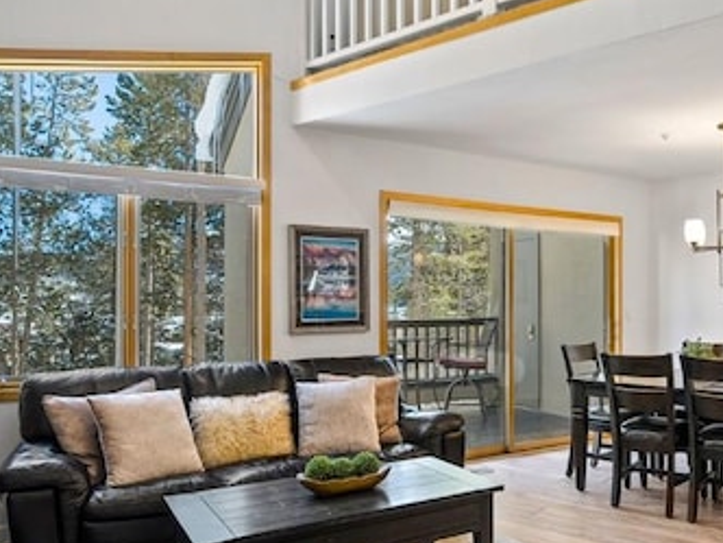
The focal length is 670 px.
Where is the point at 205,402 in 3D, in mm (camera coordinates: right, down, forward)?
(-815, 711, 3786)

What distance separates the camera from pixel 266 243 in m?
4.61

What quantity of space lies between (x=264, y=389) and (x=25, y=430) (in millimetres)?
1170

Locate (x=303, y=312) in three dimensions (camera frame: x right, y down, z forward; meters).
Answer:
(-0.37, 0.29, 4.68)

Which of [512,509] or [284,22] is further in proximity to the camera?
[284,22]

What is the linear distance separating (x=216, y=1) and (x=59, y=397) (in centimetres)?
263

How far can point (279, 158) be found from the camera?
468 centimetres

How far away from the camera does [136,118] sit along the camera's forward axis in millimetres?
4476

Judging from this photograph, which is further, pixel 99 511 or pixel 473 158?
pixel 473 158

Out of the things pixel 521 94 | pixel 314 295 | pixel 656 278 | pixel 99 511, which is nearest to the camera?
pixel 99 511

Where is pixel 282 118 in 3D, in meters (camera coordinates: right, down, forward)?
(-0.50, -1.01, 4.69)

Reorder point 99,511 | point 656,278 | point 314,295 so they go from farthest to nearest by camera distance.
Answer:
point 656,278, point 314,295, point 99,511

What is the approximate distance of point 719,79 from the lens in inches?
133

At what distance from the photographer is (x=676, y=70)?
10.7ft

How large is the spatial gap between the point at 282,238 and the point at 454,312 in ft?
5.37

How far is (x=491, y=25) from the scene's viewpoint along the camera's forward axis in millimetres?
3485

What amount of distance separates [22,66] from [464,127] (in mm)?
2632

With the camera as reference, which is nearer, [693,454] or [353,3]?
[693,454]

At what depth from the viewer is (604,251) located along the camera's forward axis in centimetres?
626

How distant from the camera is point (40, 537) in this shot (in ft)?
9.76

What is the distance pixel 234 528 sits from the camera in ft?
7.75

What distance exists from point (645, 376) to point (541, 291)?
6.74 ft

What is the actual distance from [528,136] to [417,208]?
995 millimetres
